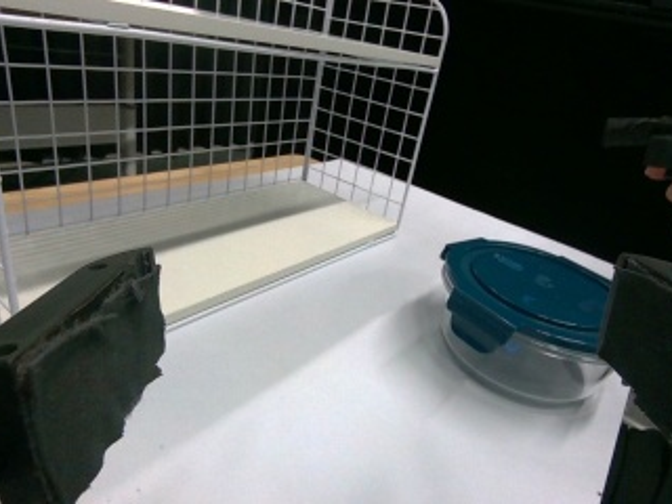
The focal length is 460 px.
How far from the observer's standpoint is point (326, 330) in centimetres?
35.3

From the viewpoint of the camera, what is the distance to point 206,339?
31.8 centimetres

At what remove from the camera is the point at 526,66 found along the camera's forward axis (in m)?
0.827

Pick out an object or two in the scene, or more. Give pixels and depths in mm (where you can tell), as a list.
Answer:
- container (523, 305): 300 mm
- rack (154, 158)

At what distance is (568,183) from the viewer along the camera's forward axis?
833 mm

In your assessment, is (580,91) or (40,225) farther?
(580,91)

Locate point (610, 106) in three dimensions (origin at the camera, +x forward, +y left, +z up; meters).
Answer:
(0.771, -0.468, 0.249)

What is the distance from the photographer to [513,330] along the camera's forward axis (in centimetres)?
28.4

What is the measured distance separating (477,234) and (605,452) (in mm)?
345

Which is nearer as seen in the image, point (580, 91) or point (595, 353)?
point (595, 353)

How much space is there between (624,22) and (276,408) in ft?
2.721

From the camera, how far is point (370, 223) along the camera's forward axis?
20.69 inches

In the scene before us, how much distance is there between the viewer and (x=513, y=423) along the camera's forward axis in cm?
29.9

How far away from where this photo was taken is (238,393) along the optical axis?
279mm

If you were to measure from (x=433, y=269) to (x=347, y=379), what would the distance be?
0.687ft

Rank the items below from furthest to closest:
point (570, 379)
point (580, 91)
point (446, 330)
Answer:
point (580, 91), point (446, 330), point (570, 379)

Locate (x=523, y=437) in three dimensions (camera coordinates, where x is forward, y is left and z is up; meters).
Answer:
(0.290, -0.120, -0.119)

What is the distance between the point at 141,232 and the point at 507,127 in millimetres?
717
